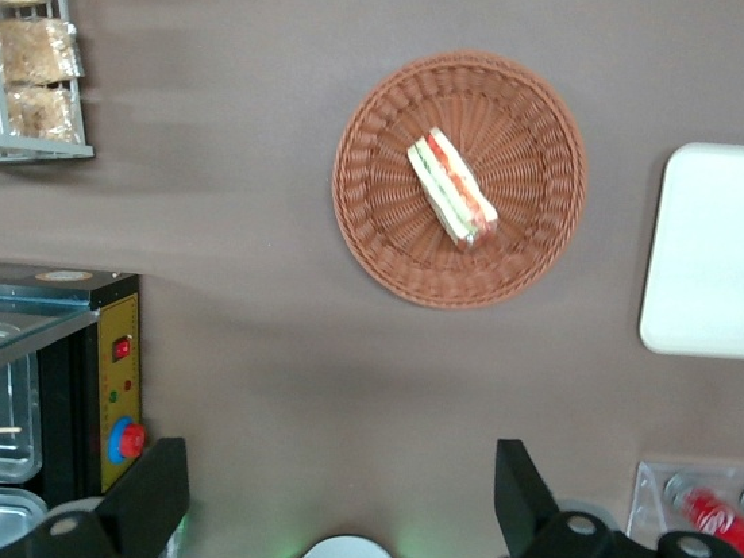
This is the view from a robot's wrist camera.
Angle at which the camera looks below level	79°
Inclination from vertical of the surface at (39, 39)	81°
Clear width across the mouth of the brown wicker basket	27.6 centimetres
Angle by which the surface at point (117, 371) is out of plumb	1°
